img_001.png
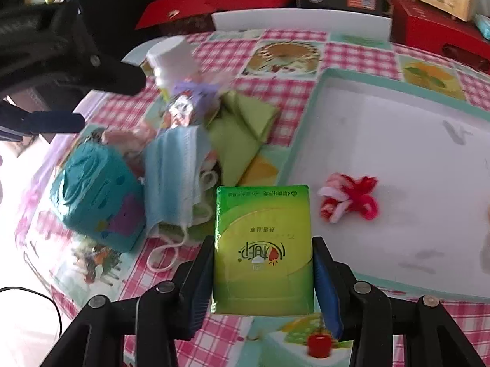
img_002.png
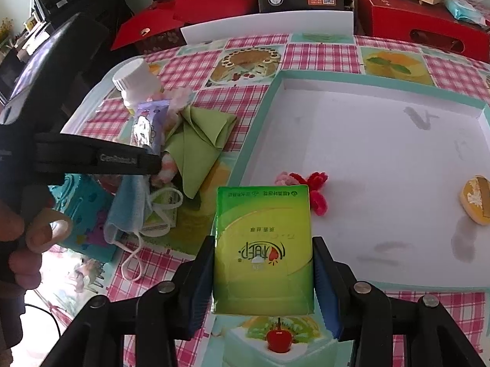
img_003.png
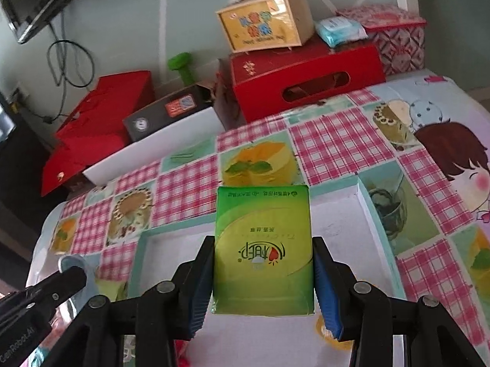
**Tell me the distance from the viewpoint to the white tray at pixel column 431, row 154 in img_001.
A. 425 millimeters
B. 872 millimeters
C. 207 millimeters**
C

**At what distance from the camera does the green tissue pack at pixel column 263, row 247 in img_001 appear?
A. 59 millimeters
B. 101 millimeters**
B

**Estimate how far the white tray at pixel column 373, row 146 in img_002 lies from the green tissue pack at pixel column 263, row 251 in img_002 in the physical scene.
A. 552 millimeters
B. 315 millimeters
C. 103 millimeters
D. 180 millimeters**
D

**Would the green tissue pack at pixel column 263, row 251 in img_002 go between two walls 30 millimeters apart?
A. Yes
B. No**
B

